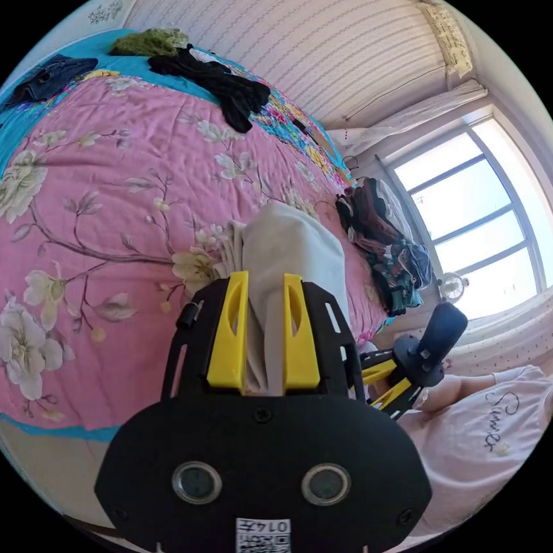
Q: Is the distance from the camera to the point at (353, 259) greater than the distance to the point at (193, 372)? Format: JSON
A: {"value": true}
Q: Is the distance from the camera to the point at (133, 153) greater than the distance to the point at (431, 301)? Format: JSON
A: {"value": false}
Q: Is the distance from the camera to the point at (359, 121) greater than the distance to the point at (168, 233)? Format: JSON
A: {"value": true}
